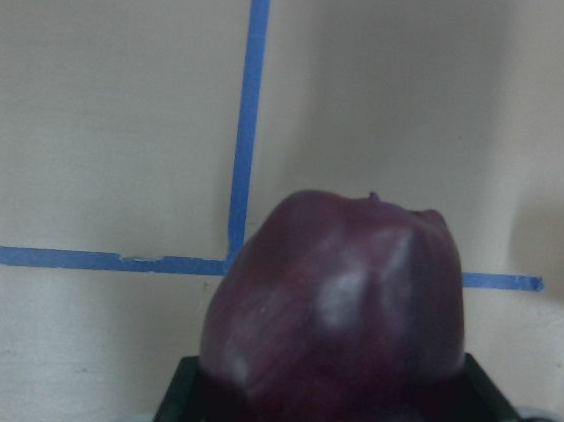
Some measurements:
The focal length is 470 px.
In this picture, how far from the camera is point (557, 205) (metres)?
~0.303 metres
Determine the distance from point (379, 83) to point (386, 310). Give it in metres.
~0.179 metres
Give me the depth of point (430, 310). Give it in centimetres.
~12.5 centimetres
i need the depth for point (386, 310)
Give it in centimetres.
~11.9 centimetres
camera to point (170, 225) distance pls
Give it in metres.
~0.260 metres
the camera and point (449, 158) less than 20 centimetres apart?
no
